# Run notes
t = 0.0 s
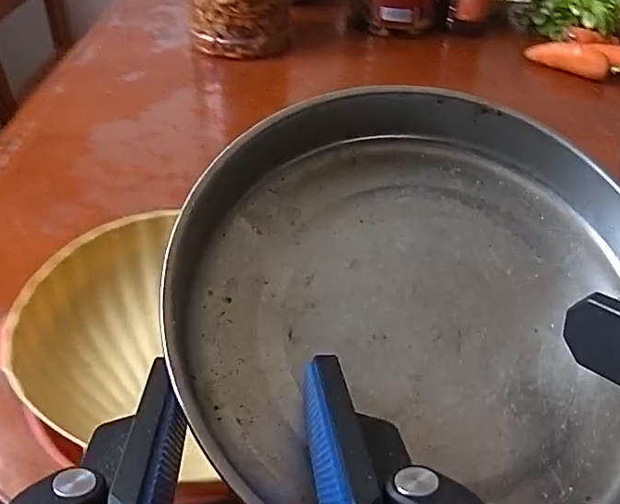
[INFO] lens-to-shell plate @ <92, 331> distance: 0.24 m.
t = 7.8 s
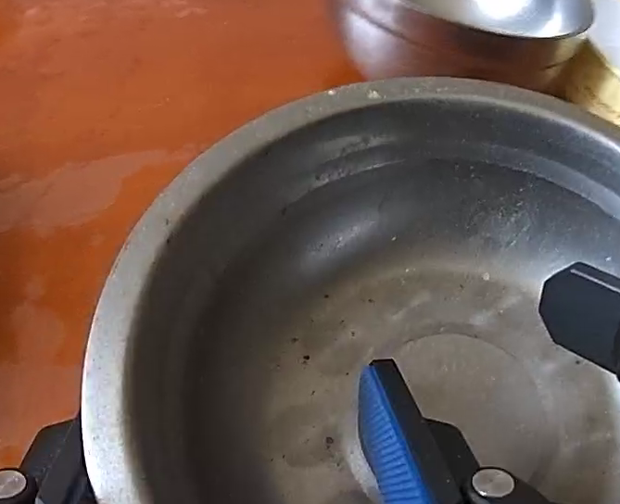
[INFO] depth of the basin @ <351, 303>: 0.14 m.
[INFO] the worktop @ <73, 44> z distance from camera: 0.24 m.
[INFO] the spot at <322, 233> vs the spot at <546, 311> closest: The spot at <546, 311>.
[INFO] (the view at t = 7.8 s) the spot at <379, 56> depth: 0.20 m.
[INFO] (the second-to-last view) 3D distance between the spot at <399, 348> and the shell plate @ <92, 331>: 0.15 m.
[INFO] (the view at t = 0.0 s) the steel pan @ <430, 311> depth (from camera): 0.15 m.
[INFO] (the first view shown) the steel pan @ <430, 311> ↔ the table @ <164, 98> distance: 0.36 m.
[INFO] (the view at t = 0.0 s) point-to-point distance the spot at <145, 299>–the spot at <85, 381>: 0.05 m.
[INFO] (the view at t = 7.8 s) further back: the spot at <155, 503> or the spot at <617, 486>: The spot at <617, 486>.
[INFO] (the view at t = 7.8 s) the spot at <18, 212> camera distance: 0.18 m.
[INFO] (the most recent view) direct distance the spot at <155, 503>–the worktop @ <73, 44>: 0.23 m.
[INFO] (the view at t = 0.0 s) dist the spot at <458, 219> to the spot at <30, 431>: 0.20 m.
